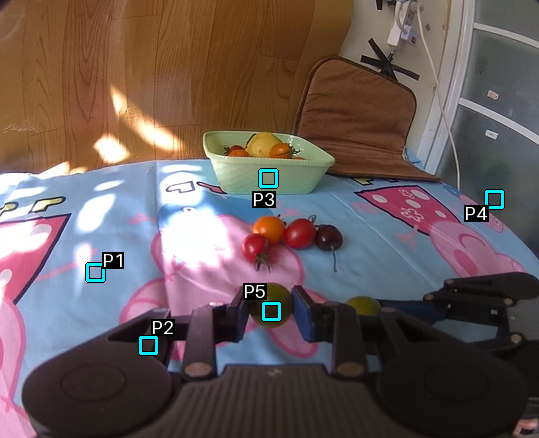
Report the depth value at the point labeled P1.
approximately 17.5 cm
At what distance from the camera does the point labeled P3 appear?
approximately 31.6 cm
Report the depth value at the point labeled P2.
approximately 6.4 cm
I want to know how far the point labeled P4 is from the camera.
approximately 51.9 cm
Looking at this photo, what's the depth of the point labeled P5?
approximately 13.8 cm
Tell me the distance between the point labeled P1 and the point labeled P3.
approximately 22.1 cm
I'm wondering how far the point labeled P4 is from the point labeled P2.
approximately 82.0 cm
